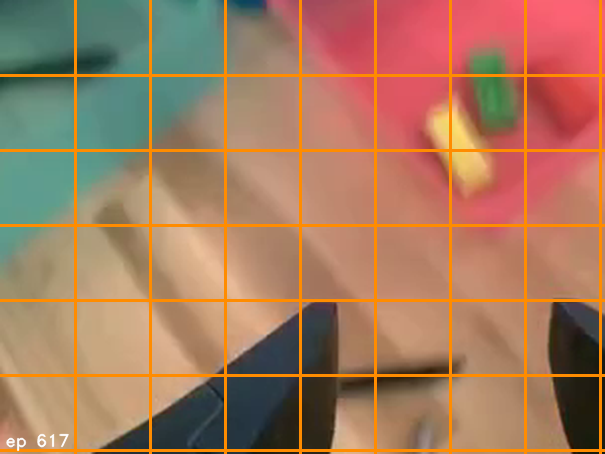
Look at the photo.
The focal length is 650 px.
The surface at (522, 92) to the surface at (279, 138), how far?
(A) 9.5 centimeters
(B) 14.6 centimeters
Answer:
B
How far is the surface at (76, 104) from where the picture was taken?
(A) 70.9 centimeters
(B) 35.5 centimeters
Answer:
B
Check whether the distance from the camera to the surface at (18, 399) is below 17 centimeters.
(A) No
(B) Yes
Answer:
A
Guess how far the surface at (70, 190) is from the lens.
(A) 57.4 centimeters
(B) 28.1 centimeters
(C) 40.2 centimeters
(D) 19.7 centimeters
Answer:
C
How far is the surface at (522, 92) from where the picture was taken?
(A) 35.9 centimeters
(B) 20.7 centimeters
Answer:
A
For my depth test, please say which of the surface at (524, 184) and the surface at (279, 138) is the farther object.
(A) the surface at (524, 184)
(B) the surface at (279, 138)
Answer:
B
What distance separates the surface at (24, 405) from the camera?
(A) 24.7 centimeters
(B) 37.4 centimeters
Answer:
B
